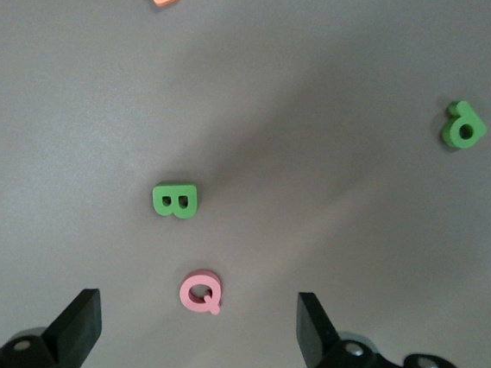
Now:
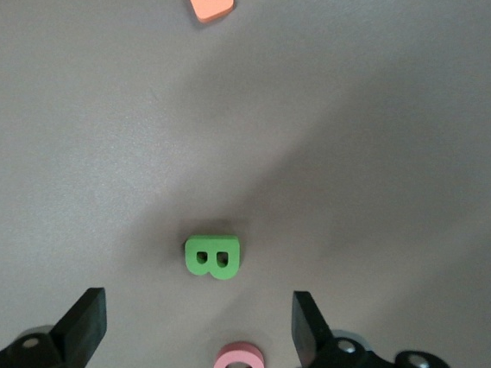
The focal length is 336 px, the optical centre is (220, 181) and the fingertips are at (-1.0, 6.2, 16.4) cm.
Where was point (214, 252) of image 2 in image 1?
[176, 196]
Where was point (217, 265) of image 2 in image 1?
[179, 207]
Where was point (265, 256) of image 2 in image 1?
[218, 198]
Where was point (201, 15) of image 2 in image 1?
[157, 0]
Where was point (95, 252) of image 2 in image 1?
[77, 202]
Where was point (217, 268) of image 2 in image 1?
[179, 209]
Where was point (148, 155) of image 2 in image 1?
[119, 118]
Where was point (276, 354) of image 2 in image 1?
[230, 278]
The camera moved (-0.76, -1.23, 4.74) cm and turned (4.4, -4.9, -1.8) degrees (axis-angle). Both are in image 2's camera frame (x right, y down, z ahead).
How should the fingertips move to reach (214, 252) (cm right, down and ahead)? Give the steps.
In image 1: (176, 196)
Lens distortion: small
Corrected for the turn = (176, 196) rotated by (-4.4, 4.9, 1.8) degrees = (204, 221)
Parallax in y = 221 - 252 = -31 px
Pixels from centre = 221 - 181 = 40 px
Depth = (focal length * move down - pixels from centre * move ahead) / parallax = (336 * (-1.23) - 40 * 4.74) / (-31) = (-413.28 - 189.6) / (-31) = -602.88 / (-31) = 19.4 cm
Right of the camera = (x - centre x) * depth / focal length = (214 - 220) * 19.4 / 336 = -0.3 cm
Down from the camera = (y - centre y) * depth / focal length = (252 - 181) * 19.4 / 336 = 4.1 cm
From the fingertips = (right, down, depth) - fingertips = (-0.3, 4.1, 19.4) - (-1.0, 6.2, 16.4) = (0.7, -2.1, 3.0) cm
If I closed now, would that point be between the fingertips? no
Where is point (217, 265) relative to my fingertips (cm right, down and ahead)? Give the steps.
In image 1: (179, 207)
Lens distortion: small
Corrected for the turn = (179, 207) rotated by (-4.4, 4.9, 1.8) degrees = (207, 232)
Parallax in y = 232 - 265 = -33 px
Pixels from centre = 232 - 181 = 51 px
Depth = (focal length * move down - pixels from centre * move ahead) / parallax = (336 * (-1.23) - 51 * 4.74) / (-33) = (-413.28 - 241.74) / (-33) = -655.02 / (-33) = 19.8 cm
Right of the camera = (x - centre x) * depth / focal length = (217 - 220) * 19.8 / 336 = -0.2 cm
Down from the camera = (y - centre y) * depth / focal length = (265 - 181) * 19.8 / 336 = 5.0 cm
From the fingertips = (right, down, depth) - fingertips = (-0.2, 5.0, 19.8) - (-1.0, 6.2, 16.4) = (0.8, -1.2, 3.4) cm
If I closed now, would that point be between the fingertips? no
